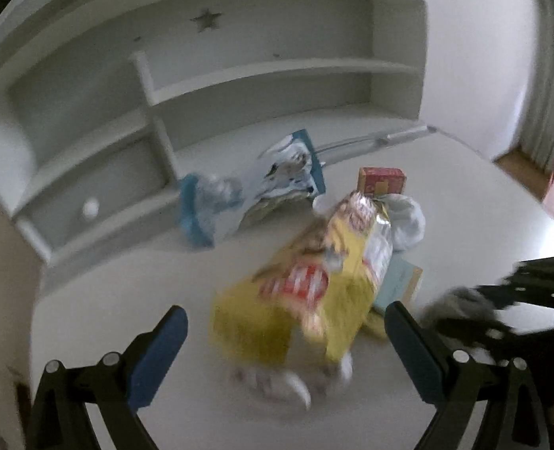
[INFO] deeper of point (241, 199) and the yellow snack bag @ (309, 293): point (241, 199)
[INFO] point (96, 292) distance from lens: 191 mm
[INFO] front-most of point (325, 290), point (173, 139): point (325, 290)
